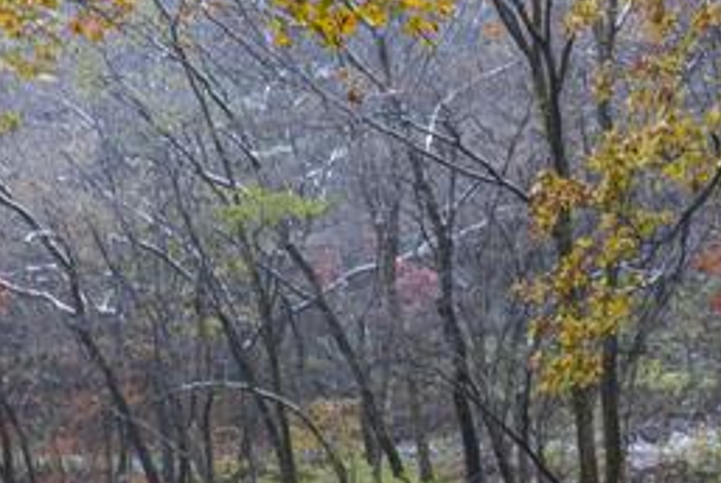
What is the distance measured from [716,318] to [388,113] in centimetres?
1770

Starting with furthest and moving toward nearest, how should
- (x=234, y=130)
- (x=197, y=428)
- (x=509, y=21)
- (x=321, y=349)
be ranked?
(x=321, y=349) → (x=197, y=428) → (x=234, y=130) → (x=509, y=21)

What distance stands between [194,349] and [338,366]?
6.55 metres

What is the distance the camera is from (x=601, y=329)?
10448 mm

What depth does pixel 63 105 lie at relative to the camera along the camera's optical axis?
30664 millimetres

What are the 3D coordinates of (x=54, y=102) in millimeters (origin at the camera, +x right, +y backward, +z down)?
(-7168, -32882, -3279)

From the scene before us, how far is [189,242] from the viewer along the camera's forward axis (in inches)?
1143

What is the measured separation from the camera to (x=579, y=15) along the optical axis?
15506mm

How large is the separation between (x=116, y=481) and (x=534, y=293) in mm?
23959

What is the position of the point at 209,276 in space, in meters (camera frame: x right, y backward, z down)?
(-2.88, -26.82, 0.66)

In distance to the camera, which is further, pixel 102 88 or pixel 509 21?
pixel 102 88

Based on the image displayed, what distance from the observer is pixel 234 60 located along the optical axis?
35.0 meters

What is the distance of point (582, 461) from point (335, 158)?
1100 centimetres

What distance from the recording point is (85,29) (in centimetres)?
787

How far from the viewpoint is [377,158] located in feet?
99.5

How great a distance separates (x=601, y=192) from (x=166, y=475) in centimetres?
2499

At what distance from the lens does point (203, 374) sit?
104 ft

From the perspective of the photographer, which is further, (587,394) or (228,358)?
(228,358)

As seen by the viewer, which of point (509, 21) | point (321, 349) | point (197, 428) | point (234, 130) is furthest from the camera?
point (321, 349)

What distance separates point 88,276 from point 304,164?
6147 mm

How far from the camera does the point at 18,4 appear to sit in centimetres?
661

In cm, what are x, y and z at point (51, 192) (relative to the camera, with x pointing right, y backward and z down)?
(-682, -3091, -111)

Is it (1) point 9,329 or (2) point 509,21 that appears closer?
(2) point 509,21
